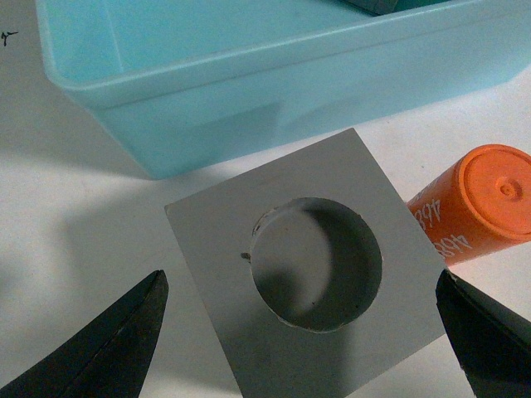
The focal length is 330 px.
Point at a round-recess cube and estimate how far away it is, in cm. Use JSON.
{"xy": [365, 194], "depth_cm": 13.5}
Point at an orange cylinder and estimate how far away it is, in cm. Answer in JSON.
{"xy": [478, 203], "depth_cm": 13.7}
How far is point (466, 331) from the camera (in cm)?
8.6
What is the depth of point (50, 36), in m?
0.128
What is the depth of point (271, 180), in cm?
13.5
